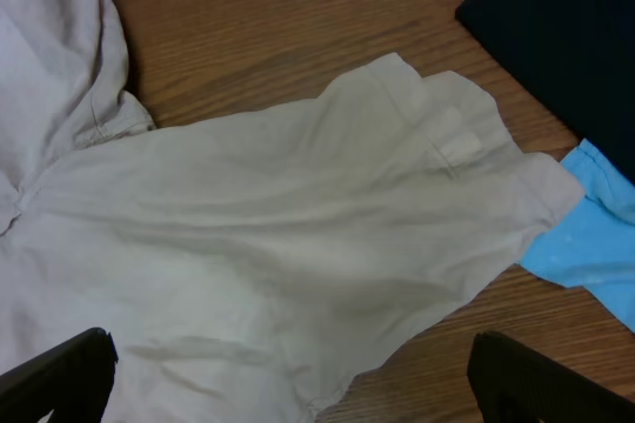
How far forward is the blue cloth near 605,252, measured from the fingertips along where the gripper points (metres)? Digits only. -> 0.149
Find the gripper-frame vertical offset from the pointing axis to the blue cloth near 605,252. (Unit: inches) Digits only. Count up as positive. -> -2.4
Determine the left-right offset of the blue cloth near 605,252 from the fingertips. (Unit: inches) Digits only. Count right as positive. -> 8.2
